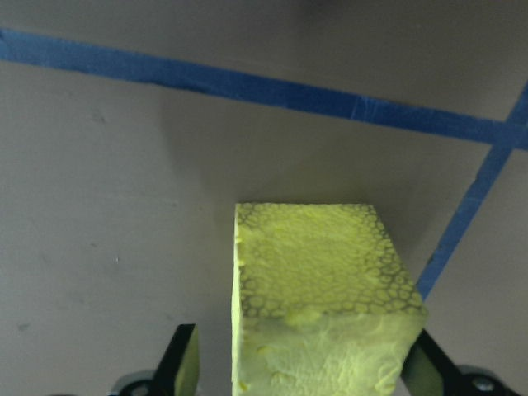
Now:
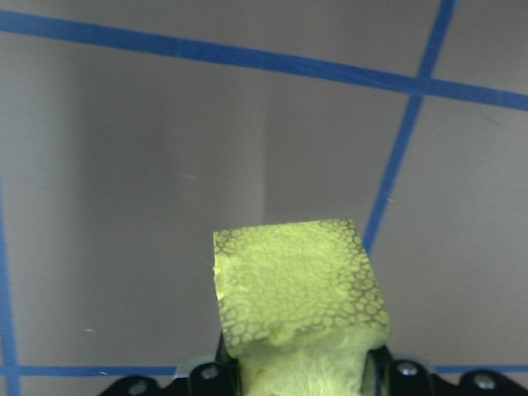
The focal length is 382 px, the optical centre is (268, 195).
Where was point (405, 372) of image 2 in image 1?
on the gripper
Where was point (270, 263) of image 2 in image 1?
moved
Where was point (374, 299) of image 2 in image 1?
moved
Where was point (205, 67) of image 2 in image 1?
out of view
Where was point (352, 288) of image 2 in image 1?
moved
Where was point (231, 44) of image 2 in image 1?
out of view
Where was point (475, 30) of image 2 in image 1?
out of view
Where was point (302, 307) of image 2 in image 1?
moved
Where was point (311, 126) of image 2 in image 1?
out of view
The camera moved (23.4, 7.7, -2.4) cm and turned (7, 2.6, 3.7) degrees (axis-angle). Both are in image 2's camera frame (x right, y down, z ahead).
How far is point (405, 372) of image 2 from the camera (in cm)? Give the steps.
Same point in image 1: it moves with the camera, so can't triangulate
Depth by eye ~ 10.9 cm
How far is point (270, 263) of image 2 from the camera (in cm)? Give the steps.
Same point in image 1: it moved, so can't triangulate
Depth by eye ~ 15.3 cm
